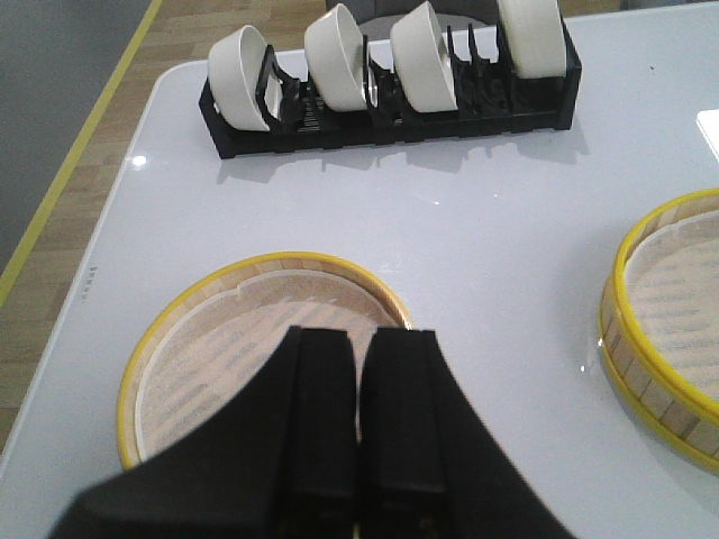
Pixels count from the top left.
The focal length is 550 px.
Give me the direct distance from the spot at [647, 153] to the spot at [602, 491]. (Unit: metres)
Roughly 0.354 m

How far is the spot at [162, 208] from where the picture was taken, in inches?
Roughly 24.2 in

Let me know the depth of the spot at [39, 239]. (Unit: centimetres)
Roughly 190.7 cm

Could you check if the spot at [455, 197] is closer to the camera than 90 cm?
Yes

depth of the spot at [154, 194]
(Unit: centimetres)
Roughly 63.0 cm

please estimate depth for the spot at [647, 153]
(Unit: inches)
Roughly 22.6 in

